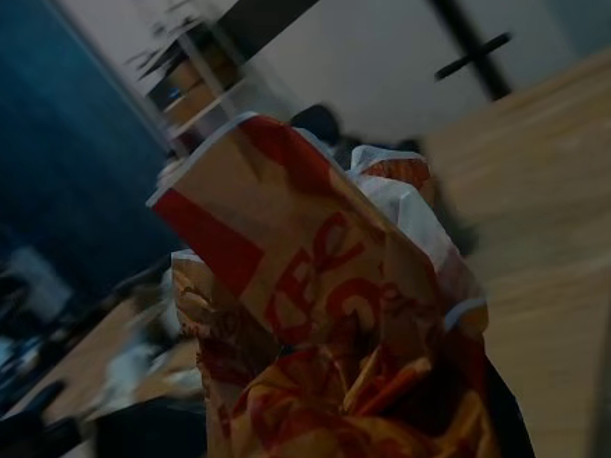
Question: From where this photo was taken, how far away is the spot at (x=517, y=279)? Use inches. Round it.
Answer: Approximately 14 in.

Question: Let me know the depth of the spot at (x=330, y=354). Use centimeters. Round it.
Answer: 8 cm, roughly.

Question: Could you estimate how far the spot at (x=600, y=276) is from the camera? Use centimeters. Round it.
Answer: It's roughly 32 cm from the lens.

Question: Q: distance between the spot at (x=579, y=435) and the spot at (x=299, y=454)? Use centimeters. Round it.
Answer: ~22 cm

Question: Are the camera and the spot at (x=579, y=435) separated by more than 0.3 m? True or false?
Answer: False.

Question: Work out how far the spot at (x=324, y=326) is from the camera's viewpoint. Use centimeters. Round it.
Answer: The spot at (x=324, y=326) sits about 8 cm away.

